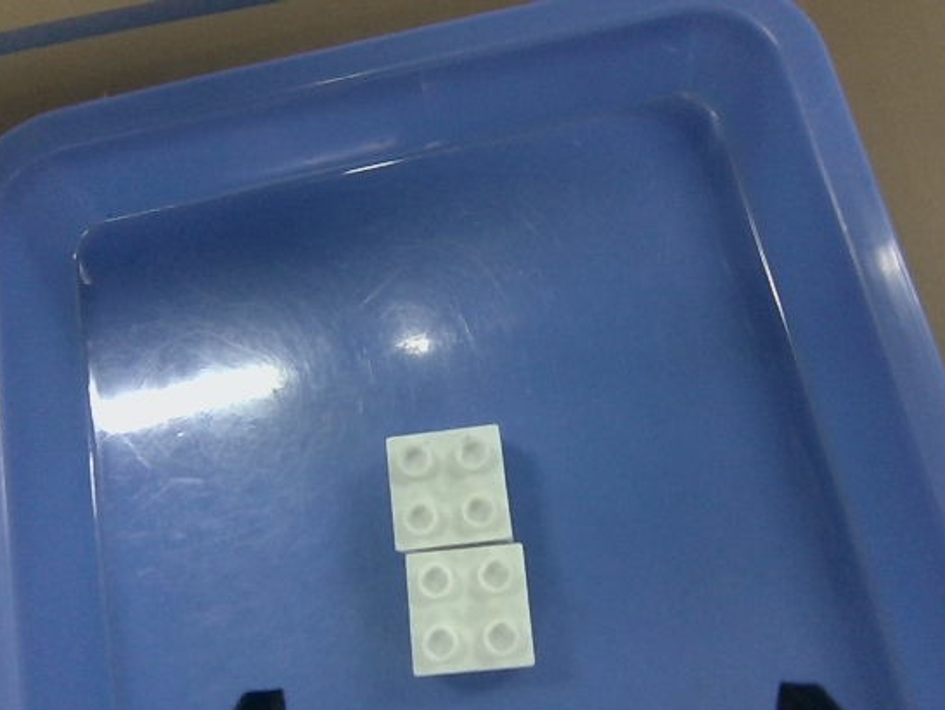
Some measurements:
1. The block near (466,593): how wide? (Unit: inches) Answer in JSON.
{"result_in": 1.2}
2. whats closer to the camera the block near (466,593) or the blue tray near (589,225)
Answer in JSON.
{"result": "block"}
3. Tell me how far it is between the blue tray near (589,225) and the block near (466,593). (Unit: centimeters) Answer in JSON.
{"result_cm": 12.3}
